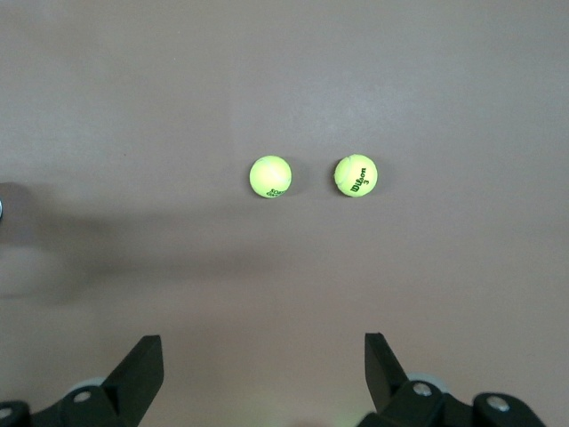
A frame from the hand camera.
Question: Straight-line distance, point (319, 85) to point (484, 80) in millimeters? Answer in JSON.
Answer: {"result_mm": 272}

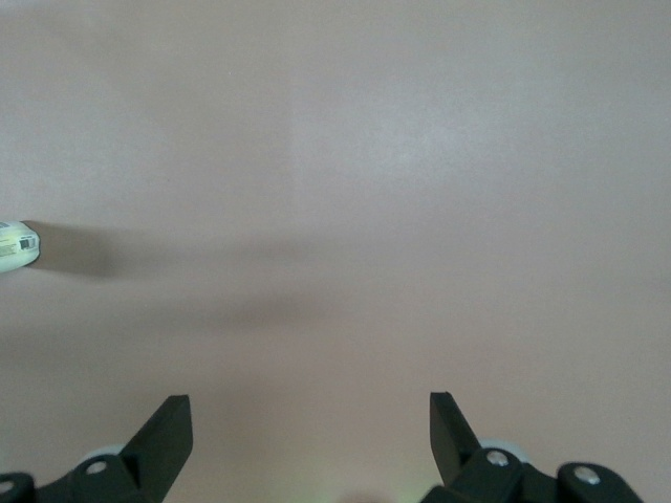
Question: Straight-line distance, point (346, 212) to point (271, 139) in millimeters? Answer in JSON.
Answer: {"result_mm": 154}

